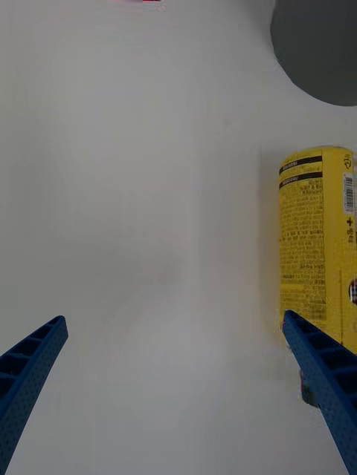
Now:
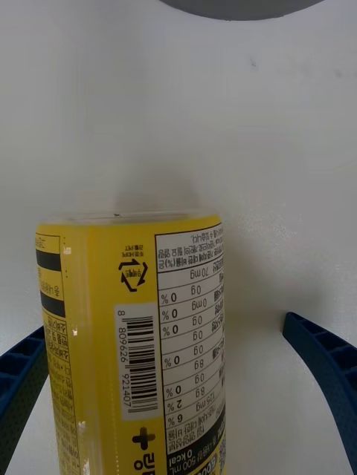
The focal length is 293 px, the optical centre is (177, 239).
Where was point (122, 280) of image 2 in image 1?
[344, 164]
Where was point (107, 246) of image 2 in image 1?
[340, 153]
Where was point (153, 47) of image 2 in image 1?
[301, 107]
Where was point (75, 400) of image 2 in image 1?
[324, 208]
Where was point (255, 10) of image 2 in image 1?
[342, 102]
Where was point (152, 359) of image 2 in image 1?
[352, 193]
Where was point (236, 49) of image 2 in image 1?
[333, 114]
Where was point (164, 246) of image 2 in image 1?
[354, 157]
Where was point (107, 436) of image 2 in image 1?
[338, 219]
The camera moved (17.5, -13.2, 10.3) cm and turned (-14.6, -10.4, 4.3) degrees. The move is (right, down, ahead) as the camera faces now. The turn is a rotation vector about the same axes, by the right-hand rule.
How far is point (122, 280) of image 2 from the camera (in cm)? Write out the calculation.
In image 1: (344, 164)
Lens distortion: small
With the camera's turn undone = (344, 164) rotated by (14.6, 10.4, -4.3) degrees = (440, 39)
Disparity in x = 440 - 122 = 318 px
Pixels from centre = 440 - 177 = 263 px
Depth = (focal length * move right - pixels from centre * move ahead) / disparity = (293 * 17.5 - 263 * 10.3) / 318 = (5127.5 - 2708.9) / 318 = 2418.6 / 318 = 7.6 cm
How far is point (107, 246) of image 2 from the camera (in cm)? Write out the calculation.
In image 1: (340, 153)
Lens distortion: small
With the camera's turn undone = (340, 153) rotated by (14.6, 10.4, -4.3) degrees = (436, 24)
Disparity in x = 436 - 107 = 329 px
Pixels from centre = 436 - 177 = 259 px
Depth = (focal length * move right - pixels from centre * move ahead) / disparity = (293 * 17.5 - 259 * 10.3) / 329 = (5127.5 - 2667.7) / 329 = 2459.8 / 329 = 7.5 cm
